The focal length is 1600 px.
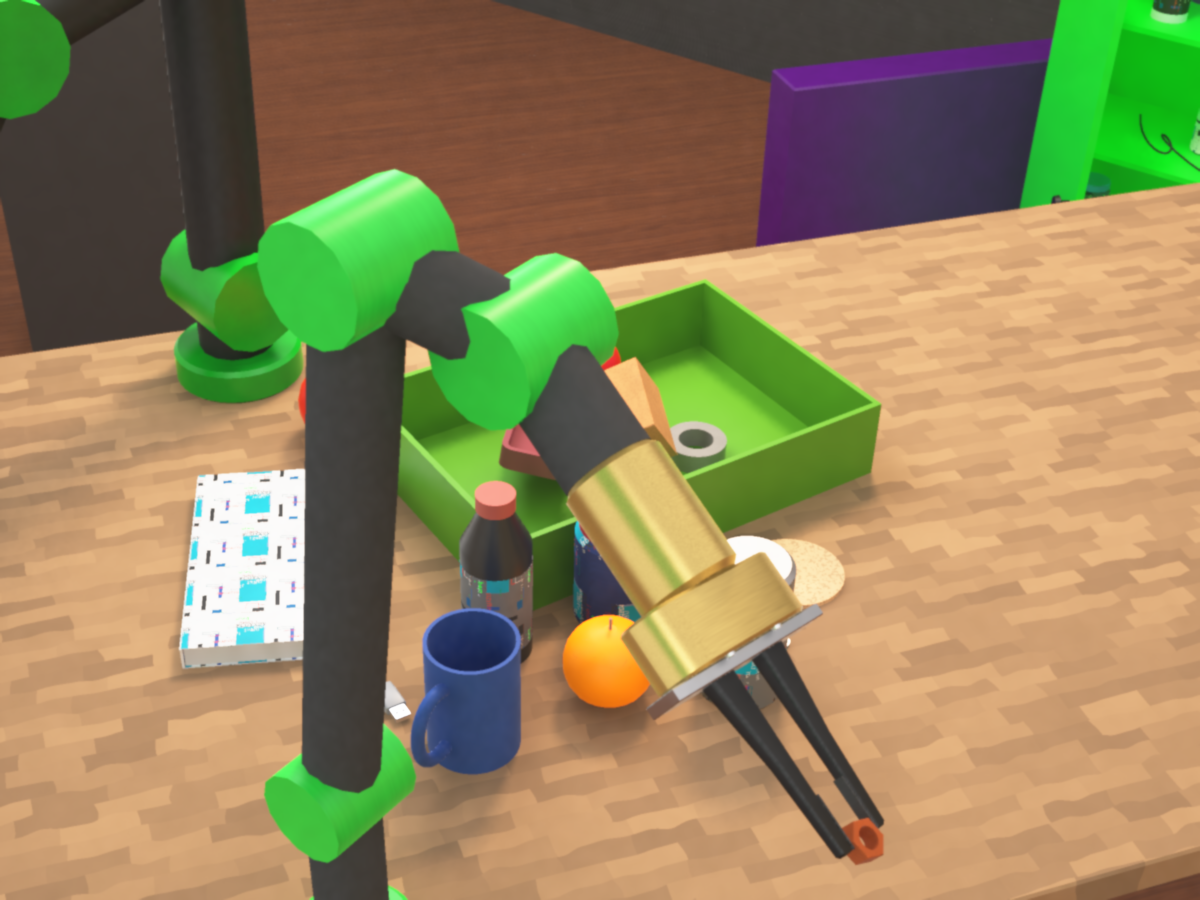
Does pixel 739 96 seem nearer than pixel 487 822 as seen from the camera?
No

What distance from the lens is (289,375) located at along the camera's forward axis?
5.031 feet

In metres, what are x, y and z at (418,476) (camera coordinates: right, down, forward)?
(-0.153, 0.022, 1.355)

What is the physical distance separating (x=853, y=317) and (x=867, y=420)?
0.292 metres

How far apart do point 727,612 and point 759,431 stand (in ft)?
2.750

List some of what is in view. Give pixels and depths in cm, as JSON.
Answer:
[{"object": "bottle", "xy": [498, 560], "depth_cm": 117.1}, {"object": "nut", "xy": [869, 838], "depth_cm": 67.0}]

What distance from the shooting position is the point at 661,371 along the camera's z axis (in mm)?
1580

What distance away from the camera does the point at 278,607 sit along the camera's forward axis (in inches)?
49.36

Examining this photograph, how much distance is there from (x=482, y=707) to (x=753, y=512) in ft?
1.224

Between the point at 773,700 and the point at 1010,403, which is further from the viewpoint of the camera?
the point at 1010,403

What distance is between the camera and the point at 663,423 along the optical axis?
1356 mm

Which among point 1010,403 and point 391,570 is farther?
point 1010,403

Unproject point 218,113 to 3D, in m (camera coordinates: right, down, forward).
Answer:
(-0.328, -0.289, 1.377)

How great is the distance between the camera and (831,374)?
1.452 meters

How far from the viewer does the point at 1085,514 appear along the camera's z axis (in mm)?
1412

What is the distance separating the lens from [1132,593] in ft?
4.350

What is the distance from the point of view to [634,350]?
5.161 feet

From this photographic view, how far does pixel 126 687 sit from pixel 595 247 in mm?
2584
